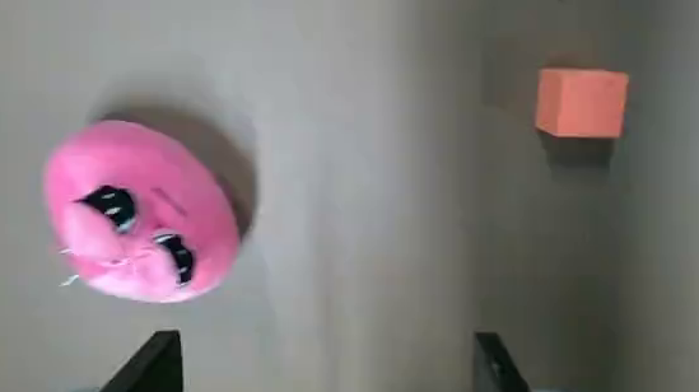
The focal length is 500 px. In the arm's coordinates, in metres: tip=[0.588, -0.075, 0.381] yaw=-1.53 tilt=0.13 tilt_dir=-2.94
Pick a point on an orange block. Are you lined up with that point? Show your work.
Orange block: pixel (581, 102)
Going straight down, the gripper lands at: (346, 135)
Gap right in the image ≈ 0.224 m
Gap up in the image ≈ 0.038 m
Image right, in the arm's axes = (cos(yaw), sin(yaw)) = (cos(-1.53), sin(-1.53)) = (0.041, -0.999)
Image up, in the arm's axes = (-sin(yaw), cos(yaw)) = (0.999, 0.041)
Move = gap right * image right + gap up * image up = 0.224 * (0.041, -0.999) + 0.038 * (0.999, 0.041) = (0.047, -0.222) m
New position = tip + move = (0.588, -0.075) + (0.047, -0.222) = (0.635, -0.297) m
Length of the move = sqrt(0.047^2 + (-0.222)^2) = 0.227 m
Lined up (within 0.02 m)? 0.227 >= 0.02, so no
